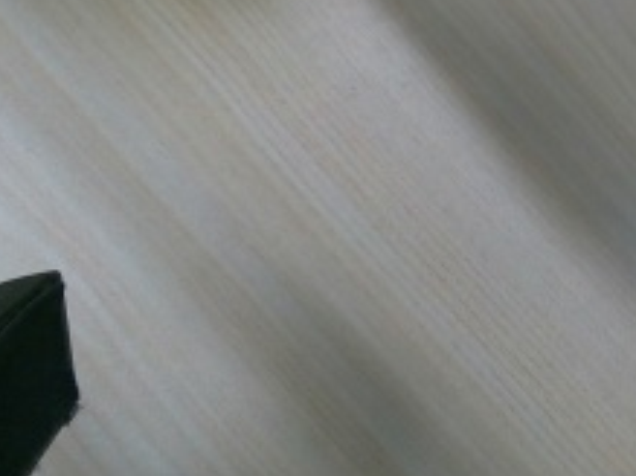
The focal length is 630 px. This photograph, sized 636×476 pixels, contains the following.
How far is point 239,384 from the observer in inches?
6.28

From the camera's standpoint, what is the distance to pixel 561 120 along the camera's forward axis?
0.166 metres

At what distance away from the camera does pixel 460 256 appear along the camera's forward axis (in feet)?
0.534

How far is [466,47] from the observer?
167mm

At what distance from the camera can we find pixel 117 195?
0.533 feet

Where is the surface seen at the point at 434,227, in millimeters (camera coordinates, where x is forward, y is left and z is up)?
(163, -30, 3)

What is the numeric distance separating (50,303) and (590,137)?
0.457 feet

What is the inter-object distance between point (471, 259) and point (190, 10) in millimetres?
98

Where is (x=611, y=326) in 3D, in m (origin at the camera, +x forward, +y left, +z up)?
(0.162, -0.076, -0.023)

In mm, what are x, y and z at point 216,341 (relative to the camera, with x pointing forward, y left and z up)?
(160, 26, -26)

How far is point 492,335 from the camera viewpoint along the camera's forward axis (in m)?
0.162

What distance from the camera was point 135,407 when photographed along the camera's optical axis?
159 millimetres

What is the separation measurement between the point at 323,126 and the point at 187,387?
0.075m

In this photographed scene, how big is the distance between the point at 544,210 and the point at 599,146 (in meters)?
0.023

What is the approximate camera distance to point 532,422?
16.0 centimetres

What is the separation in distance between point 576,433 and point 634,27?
0.355 feet

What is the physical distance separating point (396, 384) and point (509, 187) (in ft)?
0.193

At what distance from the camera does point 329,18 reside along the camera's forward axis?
6.55 inches
